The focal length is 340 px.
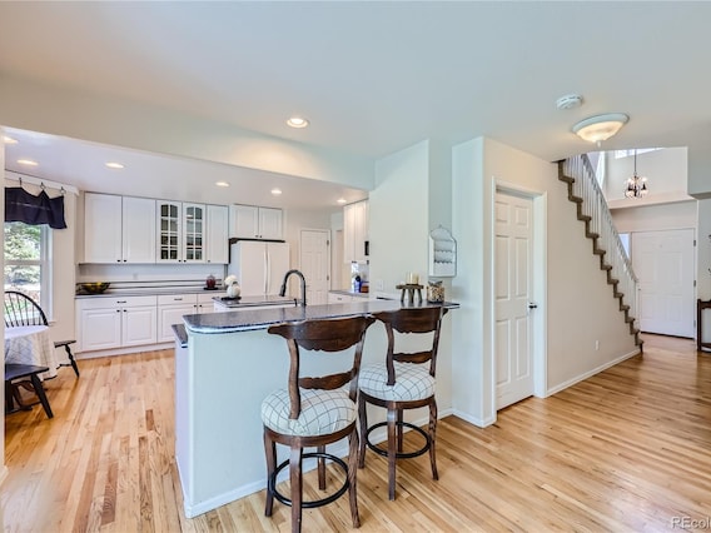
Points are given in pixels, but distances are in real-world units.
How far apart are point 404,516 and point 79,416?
2869mm

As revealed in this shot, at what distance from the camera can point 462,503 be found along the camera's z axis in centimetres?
193

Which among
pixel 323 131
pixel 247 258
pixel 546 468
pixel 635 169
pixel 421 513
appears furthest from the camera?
pixel 635 169

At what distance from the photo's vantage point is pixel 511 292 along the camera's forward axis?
3.22m

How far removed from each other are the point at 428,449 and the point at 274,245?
173 inches

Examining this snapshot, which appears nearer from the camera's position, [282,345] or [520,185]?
[282,345]

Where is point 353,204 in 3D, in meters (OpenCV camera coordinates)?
(-0.03, -0.92, 5.10)

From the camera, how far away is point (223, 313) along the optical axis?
2.17 metres

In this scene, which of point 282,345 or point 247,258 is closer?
point 282,345

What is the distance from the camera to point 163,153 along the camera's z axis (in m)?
2.36

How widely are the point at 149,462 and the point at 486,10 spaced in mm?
3156

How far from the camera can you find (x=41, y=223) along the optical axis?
414 centimetres

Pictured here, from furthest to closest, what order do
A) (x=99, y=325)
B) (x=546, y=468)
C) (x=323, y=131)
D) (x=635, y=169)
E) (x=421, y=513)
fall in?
(x=635, y=169) > (x=99, y=325) > (x=323, y=131) > (x=546, y=468) > (x=421, y=513)

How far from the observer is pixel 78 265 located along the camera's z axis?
194 inches

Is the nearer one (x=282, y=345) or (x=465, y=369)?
(x=282, y=345)

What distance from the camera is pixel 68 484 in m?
2.03

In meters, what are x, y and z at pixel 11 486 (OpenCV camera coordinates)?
(-2.03, 1.29, 2.01)

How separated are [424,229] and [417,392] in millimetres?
1398

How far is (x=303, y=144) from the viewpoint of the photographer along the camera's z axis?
2.94m

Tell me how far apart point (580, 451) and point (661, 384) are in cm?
217

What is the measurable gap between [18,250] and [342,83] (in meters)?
4.62

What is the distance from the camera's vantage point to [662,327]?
250 inches

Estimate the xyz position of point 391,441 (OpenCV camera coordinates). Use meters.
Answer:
(0.20, 0.98, 1.94)
